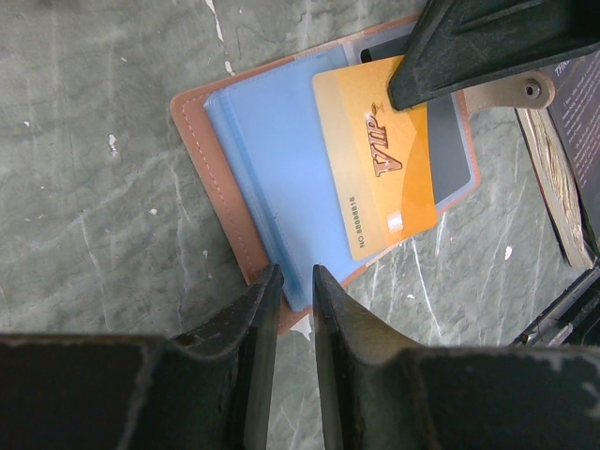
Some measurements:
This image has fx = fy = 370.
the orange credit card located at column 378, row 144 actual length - 8 cm
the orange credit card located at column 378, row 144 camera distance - 17 cm
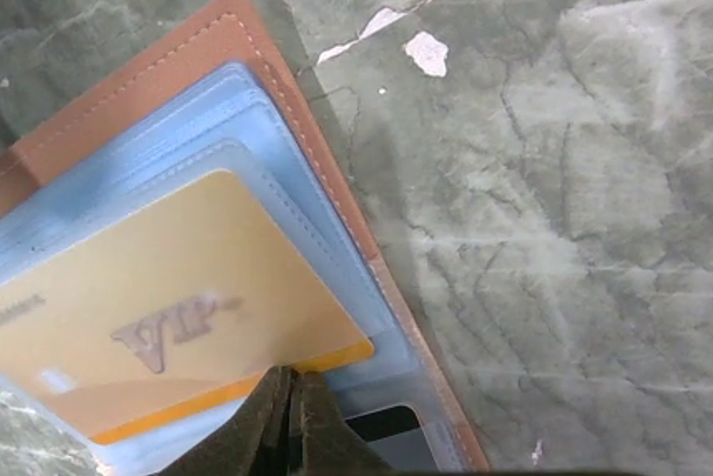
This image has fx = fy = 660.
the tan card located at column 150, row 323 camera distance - 15 cm
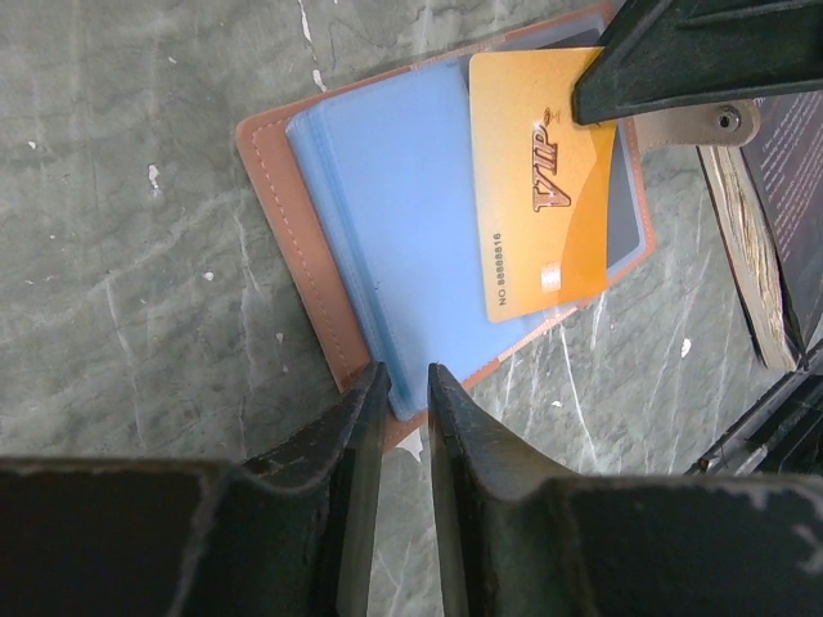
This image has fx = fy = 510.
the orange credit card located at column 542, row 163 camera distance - 17 cm
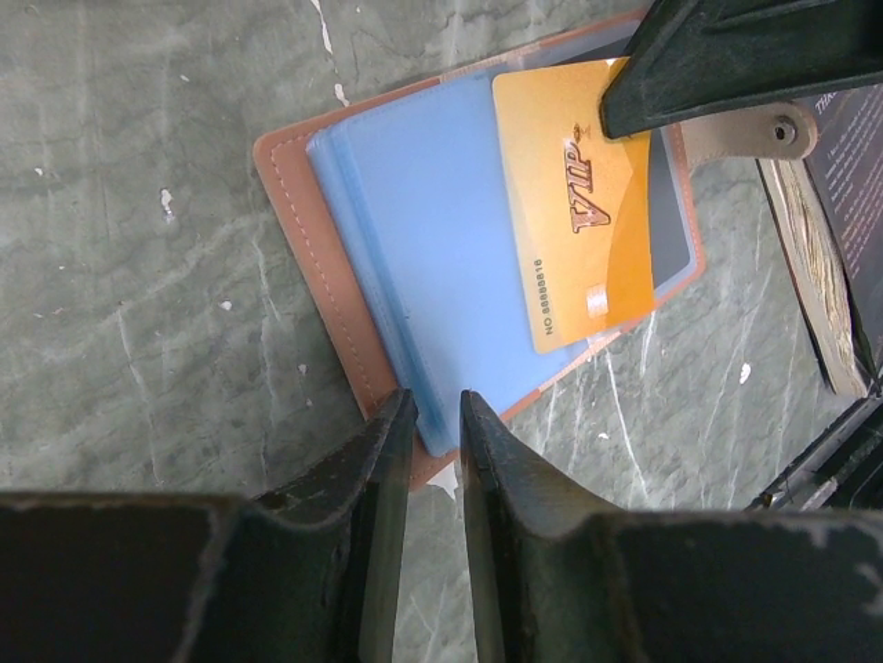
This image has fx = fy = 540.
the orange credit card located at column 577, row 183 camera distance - 17 cm
